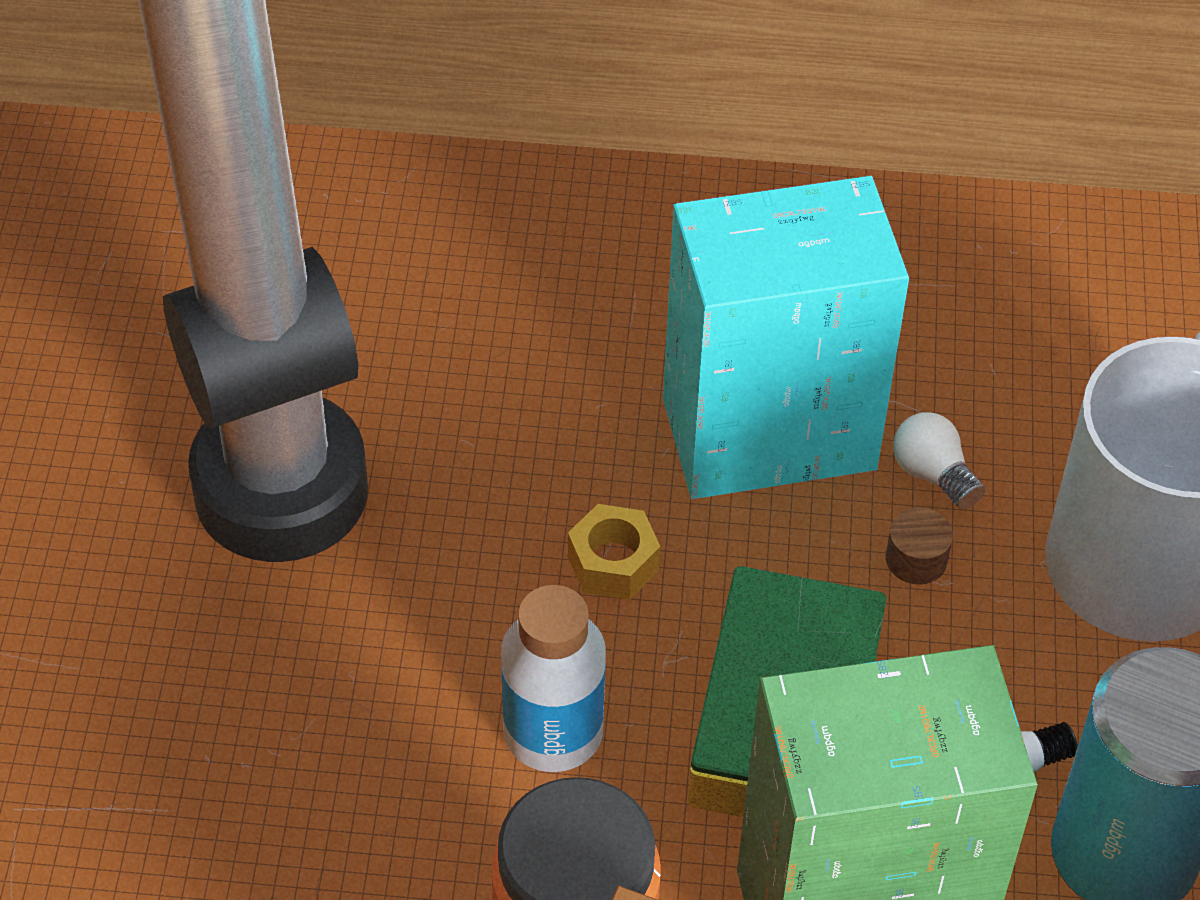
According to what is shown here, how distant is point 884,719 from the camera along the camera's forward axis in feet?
3.38

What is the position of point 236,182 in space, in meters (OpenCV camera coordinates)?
(-0.150, -0.111, 1.095)

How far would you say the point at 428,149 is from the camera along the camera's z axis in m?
1.43

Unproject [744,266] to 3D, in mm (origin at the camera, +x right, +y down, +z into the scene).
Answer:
(65, -83, 1192)

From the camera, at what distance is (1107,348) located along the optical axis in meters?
1.36

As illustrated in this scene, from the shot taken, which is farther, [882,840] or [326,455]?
[326,455]

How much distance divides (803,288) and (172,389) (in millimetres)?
341

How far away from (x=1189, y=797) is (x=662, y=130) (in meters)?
1.47

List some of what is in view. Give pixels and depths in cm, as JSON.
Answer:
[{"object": "nut", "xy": [618, 531], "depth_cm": 126.9}, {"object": "bottle", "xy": [553, 681], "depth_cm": 114.5}]

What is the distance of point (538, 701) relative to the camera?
1.15 meters

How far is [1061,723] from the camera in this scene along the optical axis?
1.20 m

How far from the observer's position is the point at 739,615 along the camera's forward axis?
1206 millimetres

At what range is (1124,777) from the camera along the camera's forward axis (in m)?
1.08

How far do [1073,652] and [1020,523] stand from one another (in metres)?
0.08

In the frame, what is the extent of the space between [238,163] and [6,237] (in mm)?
343

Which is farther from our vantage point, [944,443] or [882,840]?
[944,443]

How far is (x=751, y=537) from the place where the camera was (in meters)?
1.28
